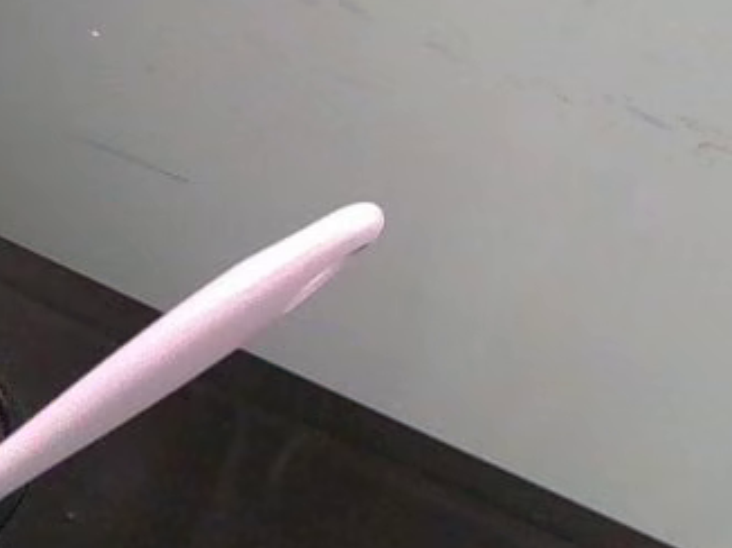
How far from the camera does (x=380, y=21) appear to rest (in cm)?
66.9

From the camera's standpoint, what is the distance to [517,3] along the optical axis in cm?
65.1

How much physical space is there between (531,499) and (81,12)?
52.4cm

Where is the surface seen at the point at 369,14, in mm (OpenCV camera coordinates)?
(1, -194, 669)

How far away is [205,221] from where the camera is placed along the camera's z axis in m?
0.75

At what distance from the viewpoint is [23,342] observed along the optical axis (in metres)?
0.37

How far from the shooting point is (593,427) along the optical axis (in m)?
0.76

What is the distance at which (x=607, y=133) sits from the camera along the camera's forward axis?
0.67 meters

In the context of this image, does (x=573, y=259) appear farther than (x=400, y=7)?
Yes

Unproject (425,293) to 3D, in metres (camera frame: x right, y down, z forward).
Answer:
(0.046, 0.016, 0.740)

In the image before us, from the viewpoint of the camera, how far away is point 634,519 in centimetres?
78.5

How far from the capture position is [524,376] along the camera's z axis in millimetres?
753

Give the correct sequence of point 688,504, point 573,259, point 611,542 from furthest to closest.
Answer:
point 688,504 → point 573,259 → point 611,542

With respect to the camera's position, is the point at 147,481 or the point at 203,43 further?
the point at 203,43

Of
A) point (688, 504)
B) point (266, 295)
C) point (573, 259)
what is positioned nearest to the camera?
point (266, 295)

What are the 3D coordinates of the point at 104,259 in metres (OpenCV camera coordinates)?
(-0.237, -0.013, 0.778)

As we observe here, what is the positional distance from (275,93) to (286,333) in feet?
0.69

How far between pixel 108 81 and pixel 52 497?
0.48 m

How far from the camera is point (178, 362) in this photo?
12.3 cm

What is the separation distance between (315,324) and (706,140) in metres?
0.33

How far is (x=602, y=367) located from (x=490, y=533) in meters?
0.38

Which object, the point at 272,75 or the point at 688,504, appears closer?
the point at 272,75

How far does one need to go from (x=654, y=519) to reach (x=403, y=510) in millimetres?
472
